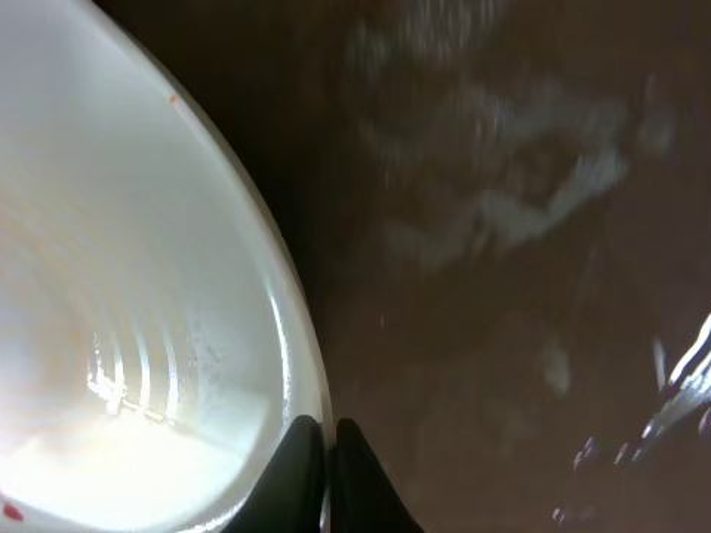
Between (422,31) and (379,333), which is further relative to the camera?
(379,333)

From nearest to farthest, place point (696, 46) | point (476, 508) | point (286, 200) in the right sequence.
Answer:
point (696, 46) < point (286, 200) < point (476, 508)

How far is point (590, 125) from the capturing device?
3.08 inches

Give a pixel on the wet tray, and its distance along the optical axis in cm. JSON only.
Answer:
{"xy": [566, 296], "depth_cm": 9.1}

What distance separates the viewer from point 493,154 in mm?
83

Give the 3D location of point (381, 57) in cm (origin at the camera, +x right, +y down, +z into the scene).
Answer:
(0.4, -3.4, 7.9)

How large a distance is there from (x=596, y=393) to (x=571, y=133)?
0.052 meters

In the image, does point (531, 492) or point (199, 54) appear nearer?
point (199, 54)

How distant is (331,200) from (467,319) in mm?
35

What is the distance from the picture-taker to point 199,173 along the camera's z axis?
3.53 inches

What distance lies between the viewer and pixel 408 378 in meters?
0.105

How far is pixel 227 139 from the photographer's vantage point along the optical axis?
0.089 m

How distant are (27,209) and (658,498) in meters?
0.149

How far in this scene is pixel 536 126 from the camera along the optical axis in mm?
80

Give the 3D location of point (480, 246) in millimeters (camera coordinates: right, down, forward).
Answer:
(23, -4, 90)

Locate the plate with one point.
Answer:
[46,296]

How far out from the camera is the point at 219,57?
3.27 inches

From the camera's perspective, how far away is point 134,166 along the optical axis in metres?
0.092

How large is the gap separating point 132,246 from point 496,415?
0.281ft
